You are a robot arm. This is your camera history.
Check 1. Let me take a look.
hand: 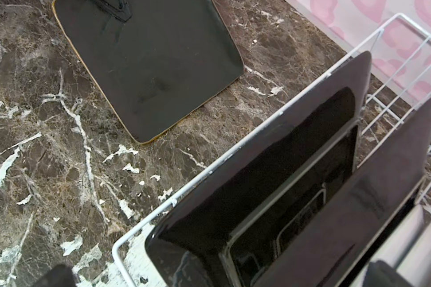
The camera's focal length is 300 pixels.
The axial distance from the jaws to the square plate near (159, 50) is 35cm.
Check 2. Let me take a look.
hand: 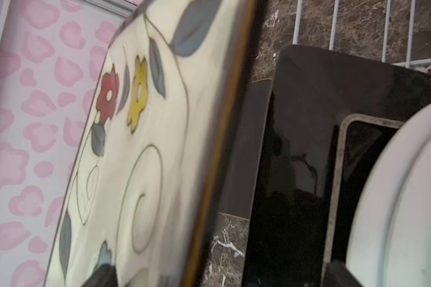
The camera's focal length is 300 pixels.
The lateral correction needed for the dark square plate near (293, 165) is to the right.
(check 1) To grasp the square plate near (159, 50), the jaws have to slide left.
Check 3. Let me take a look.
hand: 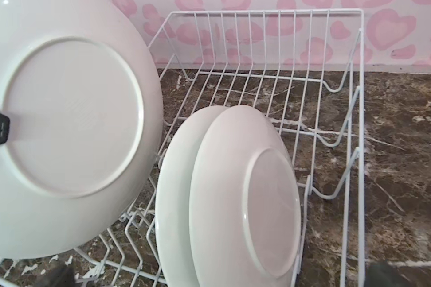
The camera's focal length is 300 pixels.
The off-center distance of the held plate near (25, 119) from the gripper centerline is 12cm left.
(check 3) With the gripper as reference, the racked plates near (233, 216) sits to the right.
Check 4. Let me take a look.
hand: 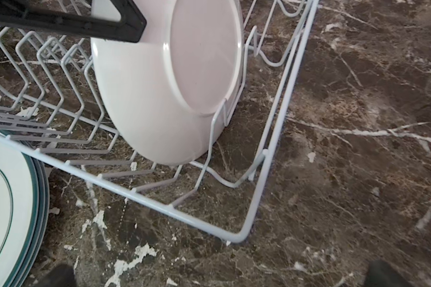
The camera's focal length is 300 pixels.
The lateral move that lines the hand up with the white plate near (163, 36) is 4cm left.
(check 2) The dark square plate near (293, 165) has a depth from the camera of 16cm.
